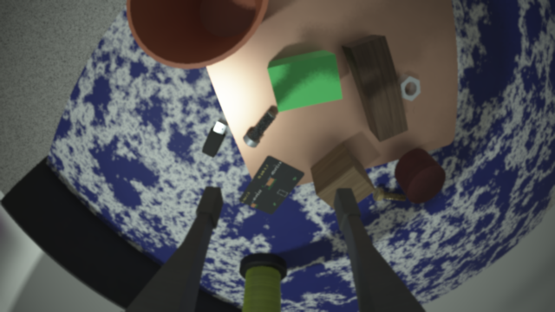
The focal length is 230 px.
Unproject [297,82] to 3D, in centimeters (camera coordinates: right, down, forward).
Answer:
(1.6, -6.1, 18.1)

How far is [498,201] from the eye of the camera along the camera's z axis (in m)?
0.34

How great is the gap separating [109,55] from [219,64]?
0.14 meters

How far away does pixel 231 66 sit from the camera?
215 millimetres

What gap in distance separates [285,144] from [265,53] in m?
0.11

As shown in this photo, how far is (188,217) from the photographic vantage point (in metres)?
0.33

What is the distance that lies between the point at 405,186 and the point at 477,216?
0.32m

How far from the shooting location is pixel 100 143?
260 mm

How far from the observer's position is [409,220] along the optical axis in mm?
341

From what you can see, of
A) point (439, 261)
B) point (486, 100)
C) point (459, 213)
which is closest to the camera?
point (486, 100)

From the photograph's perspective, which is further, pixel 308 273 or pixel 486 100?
pixel 308 273

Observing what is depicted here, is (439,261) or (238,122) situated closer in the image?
(238,122)

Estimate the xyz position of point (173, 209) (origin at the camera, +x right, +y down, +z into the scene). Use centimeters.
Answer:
(-16.3, 8.3, 32.1)

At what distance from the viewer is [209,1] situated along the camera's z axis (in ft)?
0.58

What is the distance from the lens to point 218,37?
7.50 inches

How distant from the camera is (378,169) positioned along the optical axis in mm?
283

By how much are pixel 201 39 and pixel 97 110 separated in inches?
7.66
